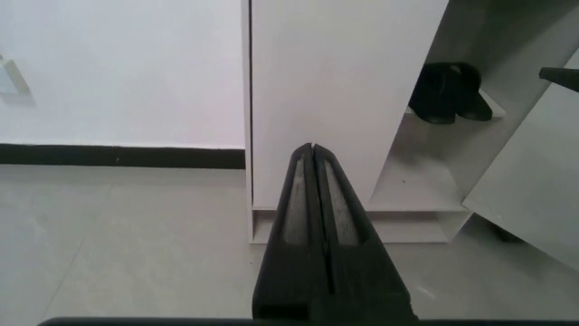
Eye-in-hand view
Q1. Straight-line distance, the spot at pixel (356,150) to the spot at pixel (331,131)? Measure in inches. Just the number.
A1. 2.8

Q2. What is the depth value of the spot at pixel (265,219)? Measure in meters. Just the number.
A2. 0.774

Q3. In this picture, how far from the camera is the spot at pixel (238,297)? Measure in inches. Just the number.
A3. 26.2

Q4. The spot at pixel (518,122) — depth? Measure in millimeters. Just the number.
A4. 575

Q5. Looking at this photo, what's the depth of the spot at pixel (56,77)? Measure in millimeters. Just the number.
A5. 732

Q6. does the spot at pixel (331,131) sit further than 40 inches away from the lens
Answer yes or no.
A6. no

